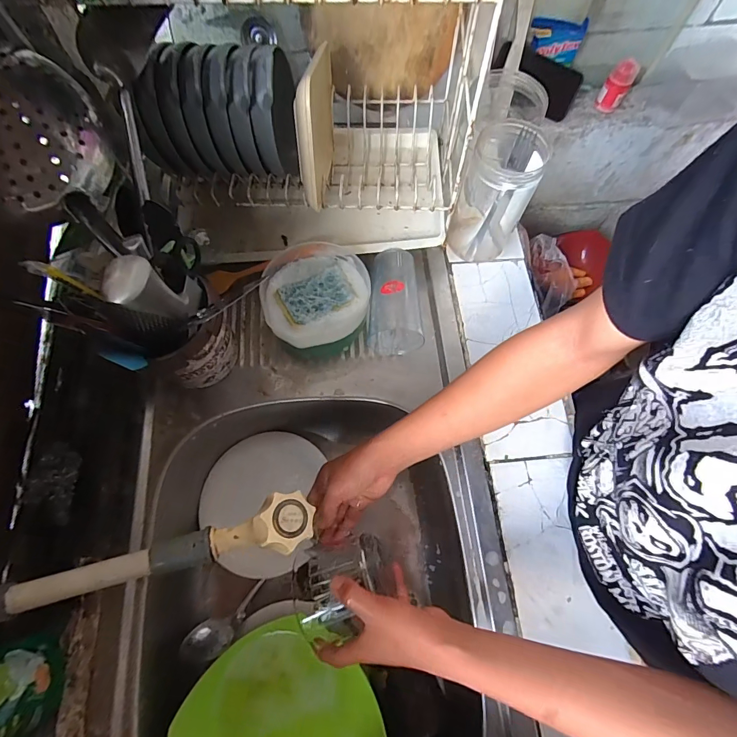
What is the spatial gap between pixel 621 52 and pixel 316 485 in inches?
36.68

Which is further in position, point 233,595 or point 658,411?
point 233,595

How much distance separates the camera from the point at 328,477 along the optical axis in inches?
17.56

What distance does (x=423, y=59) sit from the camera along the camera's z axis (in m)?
0.597

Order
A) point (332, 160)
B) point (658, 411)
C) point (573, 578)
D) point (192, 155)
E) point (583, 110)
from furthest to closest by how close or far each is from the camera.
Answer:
point (583, 110) → point (332, 160) → point (192, 155) → point (573, 578) → point (658, 411)

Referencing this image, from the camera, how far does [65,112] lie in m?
0.359

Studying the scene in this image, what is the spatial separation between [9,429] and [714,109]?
48.59 inches

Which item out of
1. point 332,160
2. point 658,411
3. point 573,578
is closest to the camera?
point 658,411

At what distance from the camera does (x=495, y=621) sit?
1.411 feet

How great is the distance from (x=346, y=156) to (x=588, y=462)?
576 millimetres

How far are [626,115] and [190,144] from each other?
0.770m

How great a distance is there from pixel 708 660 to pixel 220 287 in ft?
2.085

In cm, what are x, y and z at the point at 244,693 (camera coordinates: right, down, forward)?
(-14.3, 37.4, 44.4)

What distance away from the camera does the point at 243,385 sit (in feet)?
1.751

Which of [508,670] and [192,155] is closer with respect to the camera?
[508,670]

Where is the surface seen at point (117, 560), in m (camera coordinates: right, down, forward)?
(-0.223, 0.171, 0.343)

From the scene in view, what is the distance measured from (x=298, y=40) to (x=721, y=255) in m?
0.734

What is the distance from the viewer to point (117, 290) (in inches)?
9.32

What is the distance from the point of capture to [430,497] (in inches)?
21.77

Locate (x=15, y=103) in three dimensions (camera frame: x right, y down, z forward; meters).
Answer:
(-0.304, -0.228, 0.332)

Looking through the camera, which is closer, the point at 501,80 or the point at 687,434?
the point at 687,434

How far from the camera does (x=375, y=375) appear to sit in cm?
54.4

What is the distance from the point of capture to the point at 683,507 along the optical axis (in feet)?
0.766
